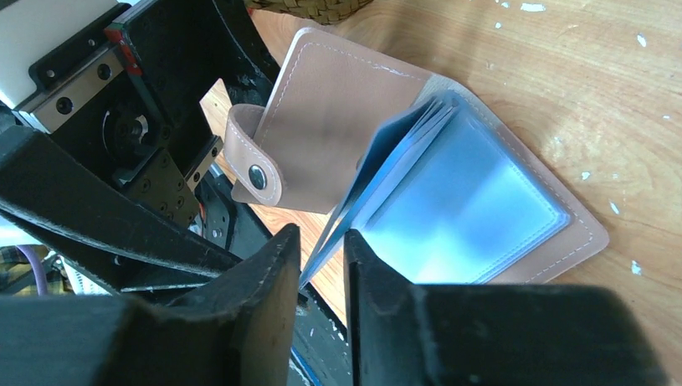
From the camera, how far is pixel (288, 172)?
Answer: approximately 15.5 cm
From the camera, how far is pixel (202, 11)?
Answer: approximately 15.7 cm
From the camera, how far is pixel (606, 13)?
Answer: approximately 11.9 cm
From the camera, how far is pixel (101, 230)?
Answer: approximately 11.4 cm
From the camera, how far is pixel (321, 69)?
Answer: approximately 13.7 cm
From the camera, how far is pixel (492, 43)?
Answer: approximately 14.8 cm
